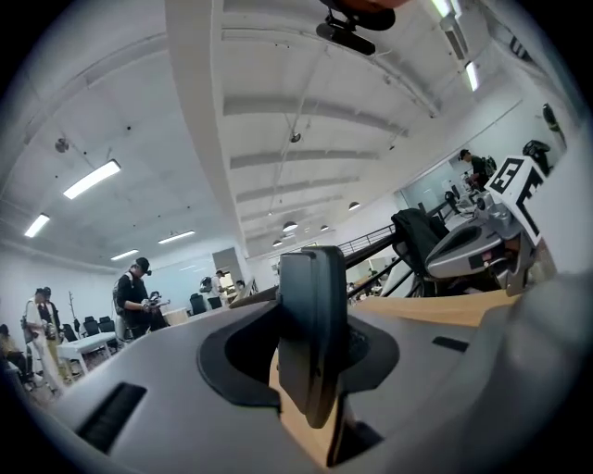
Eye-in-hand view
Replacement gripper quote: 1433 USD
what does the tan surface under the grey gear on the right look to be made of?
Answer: It looks like wood or a wood-effect board.
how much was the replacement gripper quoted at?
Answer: 1433 USD
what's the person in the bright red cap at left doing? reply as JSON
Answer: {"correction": "the cap is black, not red", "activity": "standing and looking down at something in their hands"}
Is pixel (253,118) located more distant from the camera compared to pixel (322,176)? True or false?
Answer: False.
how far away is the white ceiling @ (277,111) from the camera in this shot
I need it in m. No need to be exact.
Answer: Its depth is about 2.0 m.
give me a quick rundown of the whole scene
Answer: Fisheye view of a large indoor room with a white beamed ceiling and bright strip lights. A dark upright object sits close to the camera in the middle, with grey equipment around it. Several people are standing in the background, mostly on the left.
